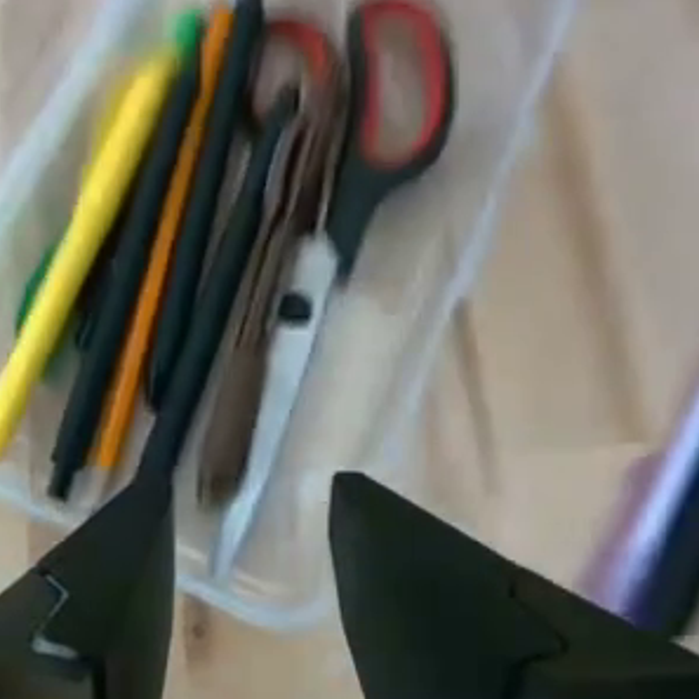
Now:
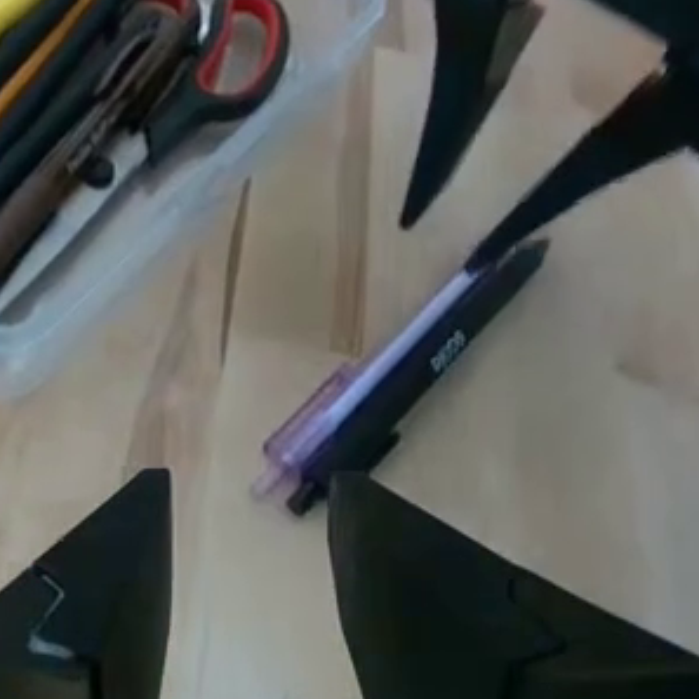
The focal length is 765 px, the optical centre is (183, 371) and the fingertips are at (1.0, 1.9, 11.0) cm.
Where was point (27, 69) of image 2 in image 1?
[174, 204]
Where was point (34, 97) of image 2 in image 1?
[193, 235]
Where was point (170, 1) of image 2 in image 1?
[300, 44]
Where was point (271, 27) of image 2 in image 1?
[424, 27]
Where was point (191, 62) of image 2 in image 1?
[348, 119]
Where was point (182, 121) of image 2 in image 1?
[363, 206]
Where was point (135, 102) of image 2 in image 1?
[307, 204]
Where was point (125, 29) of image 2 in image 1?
[266, 112]
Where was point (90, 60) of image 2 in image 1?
[236, 163]
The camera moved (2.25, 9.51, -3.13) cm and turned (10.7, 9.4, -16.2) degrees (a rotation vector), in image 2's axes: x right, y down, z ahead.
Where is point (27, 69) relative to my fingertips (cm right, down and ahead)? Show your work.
Match in image 1: (174, 204)
Lens distortion: small
Corrected for the turn = (174, 204) rotated by (-10.7, -9.4, 16.2) degrees = (77, 333)
Disparity in y = 333 - 69 = 264 px
Pixels from centre = 333 - 371 = -38 px
Depth = (focal length · move down - pixels from centre · move ahead) / disparity = (765 · 9.51 - (-38) · (-3.13)) / 264 = (7275.15 - 118.94) / 264 = 7156.21 / 264 = 27.1 cm
Right of the camera = (x - centre x) · depth / focal length = (27 - 183) · 27.1 / 765 = -5.5 cm
Down from the camera = (y - centre y) · depth / focal length = (69 - 371) · 27.1 / 765 = -10.7 cm
From the fingertips = (right, down, depth) - fingertips = (-5.5, -10.7, 27.1) - (1.0, 1.9, 11.0) = (-6.5, -12.6, 16.1) cm
Between the fingers? no
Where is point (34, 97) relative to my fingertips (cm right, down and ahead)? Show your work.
Match in image 1: (193, 235)
Lens distortion: small
Corrected for the turn = (193, 235) rotated by (-10.7, -9.4, 16.2) degrees = (86, 368)
Disparity in y = 368 - 97 = 271 px
Pixels from centre = 368 - 371 = -3 px
Depth = (focal length · move down - pixels from centre · move ahead) / disparity = (765 · 9.51 - (-3) · (-3.13)) / 271 = (7275.15 - 9.39) / 271 = 7265.76 / 271 = 26.8 cm
Right of the camera = (x - centre x) · depth / focal length = (34 - 183) · 26.8 / 765 = -5.2 cm
Down from the camera = (y - centre y) · depth / focal length = (97 - 371) · 26.8 / 765 = -9.6 cm
From the fingertips = (right, down, depth) - fingertips = (-5.2, -9.6, 26.8) - (1.0, 1.9, 11.0) = (-6.2, -11.5, 15.8) cm
Between the fingers? no
